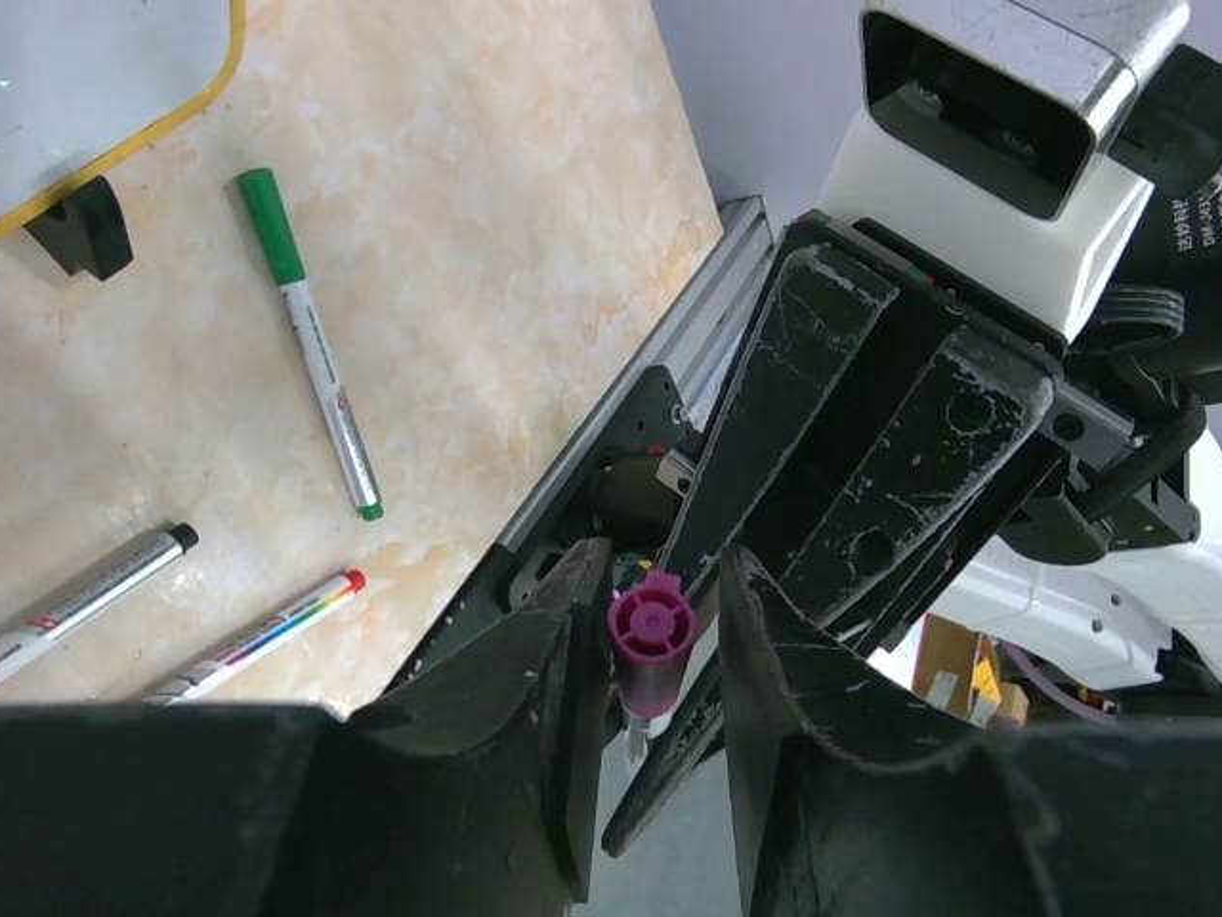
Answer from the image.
farther of the purple plastic marker cap and the white marker at [310, 610]: white marker
width across the purple plastic marker cap (inches): 0.4
the whiteboard at [0, 94]–the green marker at [260, 191] distance (inches): 4.0
